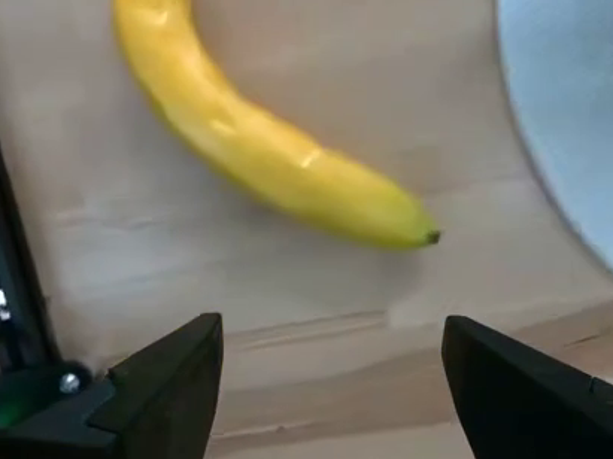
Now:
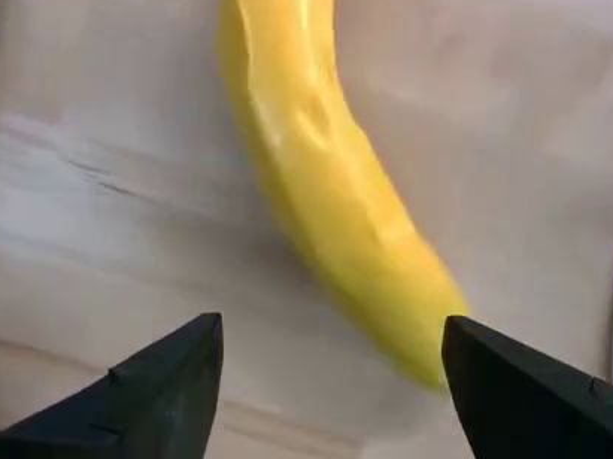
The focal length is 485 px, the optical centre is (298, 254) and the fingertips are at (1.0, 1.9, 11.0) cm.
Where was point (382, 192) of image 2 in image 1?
[290, 138]
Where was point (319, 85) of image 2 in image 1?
[215, 95]
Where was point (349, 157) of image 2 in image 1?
[256, 129]
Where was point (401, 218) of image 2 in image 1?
[311, 147]
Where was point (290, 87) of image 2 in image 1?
[197, 108]
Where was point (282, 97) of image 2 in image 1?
[196, 116]
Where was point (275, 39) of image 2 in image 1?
[172, 85]
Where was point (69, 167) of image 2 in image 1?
[106, 226]
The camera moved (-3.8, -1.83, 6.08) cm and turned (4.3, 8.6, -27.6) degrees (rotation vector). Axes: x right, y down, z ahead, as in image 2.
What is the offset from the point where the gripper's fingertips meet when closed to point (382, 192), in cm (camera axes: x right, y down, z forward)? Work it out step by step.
In image 1: (290, 138)
Lens distortion: small
Without the rotation = (290, 138) rotated by (-4.3, -8.6, 27.6) degrees = (266, 166)
Shift in x = 266 - 382 = -116 px
Pixels from centre = 266 - 298 = -32 px
Depth = (focal length * move right - pixels from centre * move ahead) / shift = (485 * (-3.8) - (-32) * 6.08) / (-116) = (-1843 - (-194.56)) / (-116) = -1648.44 / (-116) = 14.2 cm
Right of the camera = (x - centre x) * depth / focal length = (382 - 298) * 14.2 / 485 = 2.5 cm
Down from the camera = (y - centre y) * depth / focal length = (192 - 254) * 14.2 / 485 = -1.8 cm
Offset = (right, down, depth) - fingertips = (2.5, -1.8, 14.2) - (1.0, 1.9, 11.0) = (1.5, -3.7, 3.2) cm
Between the fingers? no
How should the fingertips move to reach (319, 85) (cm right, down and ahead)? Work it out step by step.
In image 1: (215, 95)
Lens distortion: small
Without the rotation = (215, 95) rotated by (-4.3, -8.6, 27.6) degrees = (219, 92)
Shift in x = 219 - 319 = -100 px
Pixels from centre = 219 - 298 = -79 px
Depth = (focal length * move right - pixels from centre * move ahead) / shift = (485 * (-3.8) - (-79) * 6.08) / (-100) = (-1843 - (-480.32)) / (-100) = -1362.68 / (-100) = 13.6 cm
Right of the camera = (x - centre x) * depth / focal length = (319 - 298) * 13.6 / 485 = 0.6 cm
Down from the camera = (y - centre y) * depth / focal length = (85 - 254) * 13.6 / 485 = -4.7 cm
Offset = (right, down, depth) - fingertips = (0.6, -4.7, 13.6) - (1.0, 1.9, 11.0) = (-0.4, -6.6, 2.6) cm
Between the fingers? no
